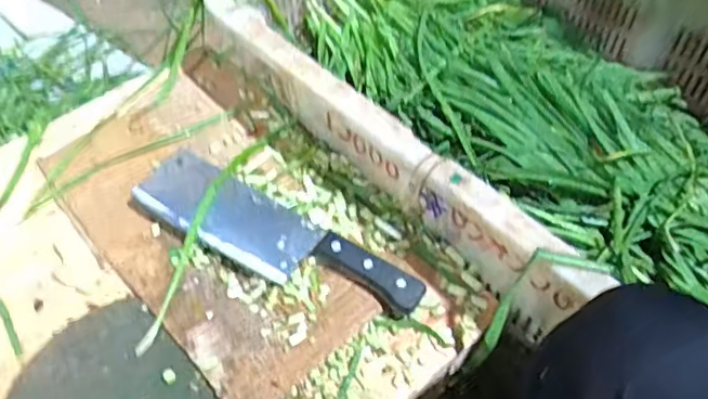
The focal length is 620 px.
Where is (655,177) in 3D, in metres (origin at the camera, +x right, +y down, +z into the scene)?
(0.291, -0.021, 0.597)

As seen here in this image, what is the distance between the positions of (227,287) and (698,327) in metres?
0.342

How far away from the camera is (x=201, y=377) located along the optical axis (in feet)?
1.549

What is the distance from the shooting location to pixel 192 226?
1.742 ft

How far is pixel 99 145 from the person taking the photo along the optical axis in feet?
2.001

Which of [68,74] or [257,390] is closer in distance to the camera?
[257,390]

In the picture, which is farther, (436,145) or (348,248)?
(436,145)

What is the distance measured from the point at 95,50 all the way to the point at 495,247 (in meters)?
0.832

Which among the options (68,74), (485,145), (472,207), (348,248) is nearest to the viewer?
(472,207)

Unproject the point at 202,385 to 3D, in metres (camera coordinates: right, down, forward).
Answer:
(-0.115, 0.141, 0.469)

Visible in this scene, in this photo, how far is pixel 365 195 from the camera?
57.1cm

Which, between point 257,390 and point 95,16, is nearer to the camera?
point 257,390

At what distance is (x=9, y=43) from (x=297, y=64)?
0.743m

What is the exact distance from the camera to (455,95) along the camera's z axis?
24.59 inches

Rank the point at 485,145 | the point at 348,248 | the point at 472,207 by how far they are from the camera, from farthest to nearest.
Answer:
1. the point at 485,145
2. the point at 348,248
3. the point at 472,207

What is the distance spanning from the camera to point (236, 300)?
1.660 ft

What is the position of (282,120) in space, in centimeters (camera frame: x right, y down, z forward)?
(-7.3, -8.0, 62.8)

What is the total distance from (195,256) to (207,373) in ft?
0.339

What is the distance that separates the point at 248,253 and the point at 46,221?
199 millimetres

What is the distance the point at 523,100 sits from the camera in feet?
2.080

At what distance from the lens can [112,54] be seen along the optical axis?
1.042 m

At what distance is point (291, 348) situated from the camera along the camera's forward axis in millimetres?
479

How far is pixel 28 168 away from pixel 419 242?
38.3cm
